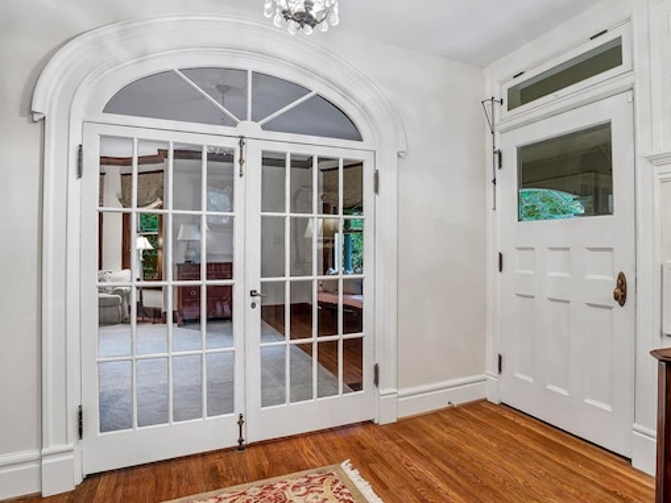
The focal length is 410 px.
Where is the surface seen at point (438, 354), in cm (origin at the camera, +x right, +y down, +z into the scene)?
(79, 79, 304)

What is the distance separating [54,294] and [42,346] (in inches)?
10.6

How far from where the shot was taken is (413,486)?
2053mm

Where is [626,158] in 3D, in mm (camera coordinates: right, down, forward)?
(1683, -536, 2225)

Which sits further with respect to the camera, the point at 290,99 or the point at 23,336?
the point at 290,99

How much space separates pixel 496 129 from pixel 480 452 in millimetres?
2336

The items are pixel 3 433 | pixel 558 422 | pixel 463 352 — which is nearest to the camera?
pixel 3 433

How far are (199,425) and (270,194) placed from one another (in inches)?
57.8

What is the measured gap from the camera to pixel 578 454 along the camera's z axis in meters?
2.28

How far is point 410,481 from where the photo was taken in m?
2.10

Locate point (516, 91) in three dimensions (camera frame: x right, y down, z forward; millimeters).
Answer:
(1379, -1217, 3009)

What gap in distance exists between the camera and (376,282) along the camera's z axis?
113 inches

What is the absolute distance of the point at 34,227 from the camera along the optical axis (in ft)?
7.21

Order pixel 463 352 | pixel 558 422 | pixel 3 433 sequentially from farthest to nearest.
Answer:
1. pixel 463 352
2. pixel 558 422
3. pixel 3 433

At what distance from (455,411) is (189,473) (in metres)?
1.82

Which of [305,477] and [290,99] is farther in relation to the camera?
[290,99]

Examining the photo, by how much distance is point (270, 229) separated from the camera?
2670 mm

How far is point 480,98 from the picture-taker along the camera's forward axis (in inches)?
127

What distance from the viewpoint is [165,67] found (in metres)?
2.46

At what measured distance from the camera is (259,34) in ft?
8.49

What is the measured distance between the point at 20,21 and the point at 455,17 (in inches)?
94.0

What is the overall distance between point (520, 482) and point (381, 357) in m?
1.13

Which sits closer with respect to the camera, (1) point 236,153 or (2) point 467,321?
(1) point 236,153
